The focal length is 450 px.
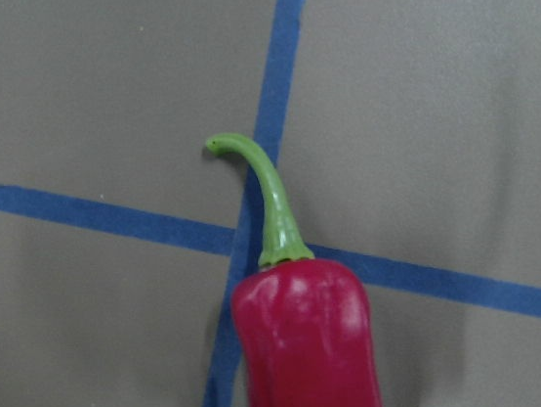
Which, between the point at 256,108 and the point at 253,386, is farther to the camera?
the point at 256,108

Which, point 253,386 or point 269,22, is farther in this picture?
point 269,22

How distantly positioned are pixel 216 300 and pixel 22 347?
7.1 centimetres

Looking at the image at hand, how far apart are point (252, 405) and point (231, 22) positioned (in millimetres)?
126

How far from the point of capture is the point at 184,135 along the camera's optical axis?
16.0 cm

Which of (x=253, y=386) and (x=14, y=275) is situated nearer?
(x=253, y=386)

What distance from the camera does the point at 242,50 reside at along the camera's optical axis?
159mm

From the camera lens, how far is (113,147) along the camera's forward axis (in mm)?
162

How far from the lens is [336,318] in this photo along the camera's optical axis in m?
0.13

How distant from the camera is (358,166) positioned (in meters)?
0.16

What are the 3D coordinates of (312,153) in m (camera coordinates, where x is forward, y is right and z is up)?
(0.158, 0.015, 0.018)

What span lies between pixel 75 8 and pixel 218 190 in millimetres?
83

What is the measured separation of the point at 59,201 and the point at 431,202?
0.13 meters

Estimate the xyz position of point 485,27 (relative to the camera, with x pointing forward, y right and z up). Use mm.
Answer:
(153, 75, 61)

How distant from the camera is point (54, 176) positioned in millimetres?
163

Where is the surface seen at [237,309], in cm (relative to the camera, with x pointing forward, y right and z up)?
(13.3, -0.9, -3.1)

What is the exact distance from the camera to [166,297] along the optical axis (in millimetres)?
161

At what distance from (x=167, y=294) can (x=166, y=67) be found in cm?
8.0

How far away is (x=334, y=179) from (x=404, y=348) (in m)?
0.06

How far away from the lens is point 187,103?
160mm

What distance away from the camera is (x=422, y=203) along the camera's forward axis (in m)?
0.15
